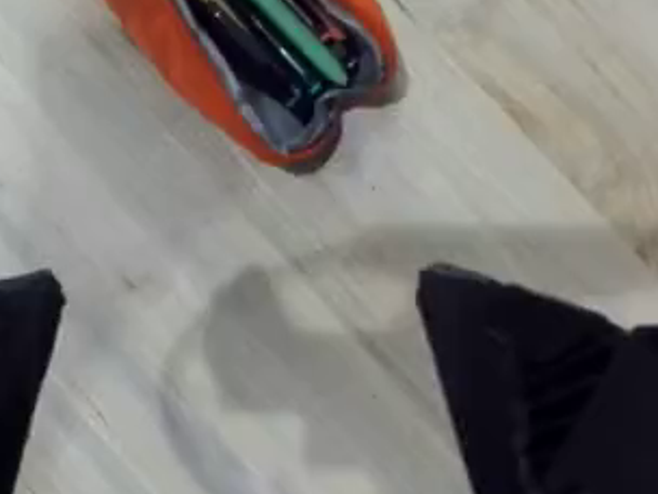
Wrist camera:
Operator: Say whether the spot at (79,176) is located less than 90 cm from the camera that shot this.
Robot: Yes
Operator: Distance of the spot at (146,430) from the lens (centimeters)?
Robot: Roughly 43.7 cm from the viewpoint.
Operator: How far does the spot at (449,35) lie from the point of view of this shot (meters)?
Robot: Approximately 0.421 m.
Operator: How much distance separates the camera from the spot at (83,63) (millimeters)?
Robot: The depth is 428 mm.
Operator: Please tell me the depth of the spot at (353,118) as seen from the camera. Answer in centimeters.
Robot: Looks like 42.4 cm.
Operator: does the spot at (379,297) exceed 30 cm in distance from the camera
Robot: Yes
